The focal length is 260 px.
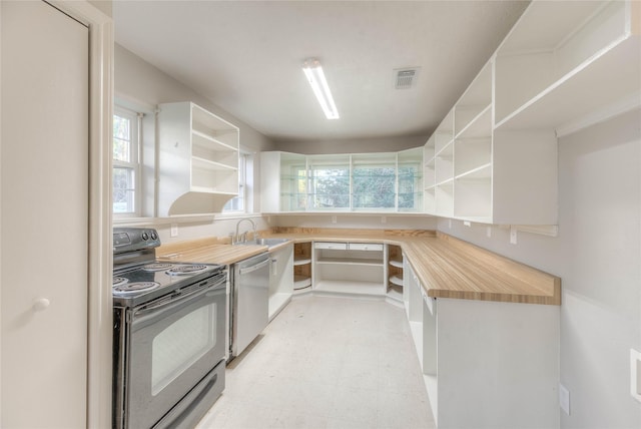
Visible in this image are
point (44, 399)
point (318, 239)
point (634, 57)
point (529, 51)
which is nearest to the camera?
point (634, 57)

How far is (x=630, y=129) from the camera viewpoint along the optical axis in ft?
3.37

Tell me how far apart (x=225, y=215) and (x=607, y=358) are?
3.22 meters

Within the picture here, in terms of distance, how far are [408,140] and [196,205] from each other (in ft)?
10.8

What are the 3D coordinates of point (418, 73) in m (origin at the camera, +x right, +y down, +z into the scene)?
(0.84, -1.21, 2.27)

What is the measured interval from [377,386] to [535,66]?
7.59 feet

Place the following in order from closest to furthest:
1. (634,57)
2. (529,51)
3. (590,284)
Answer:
(634,57), (590,284), (529,51)

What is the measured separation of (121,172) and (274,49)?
5.22ft

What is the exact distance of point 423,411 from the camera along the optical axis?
1755mm

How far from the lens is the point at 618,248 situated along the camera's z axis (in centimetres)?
108

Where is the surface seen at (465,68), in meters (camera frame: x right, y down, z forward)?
(1.20, -1.21, 2.18)

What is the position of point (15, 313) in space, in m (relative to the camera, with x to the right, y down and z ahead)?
(-0.98, 0.32, 0.85)

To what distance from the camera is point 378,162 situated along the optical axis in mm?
4316

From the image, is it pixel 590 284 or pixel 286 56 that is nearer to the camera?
pixel 590 284

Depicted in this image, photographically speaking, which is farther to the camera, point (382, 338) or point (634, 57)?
point (382, 338)

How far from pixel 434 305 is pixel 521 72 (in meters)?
1.41

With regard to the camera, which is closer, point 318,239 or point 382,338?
point 382,338

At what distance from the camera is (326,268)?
450cm

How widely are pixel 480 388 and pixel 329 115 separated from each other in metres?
2.77

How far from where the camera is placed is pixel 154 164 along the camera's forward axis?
2.28m

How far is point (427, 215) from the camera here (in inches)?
153

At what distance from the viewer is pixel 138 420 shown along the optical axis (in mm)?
1238

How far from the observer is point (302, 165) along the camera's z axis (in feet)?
14.6
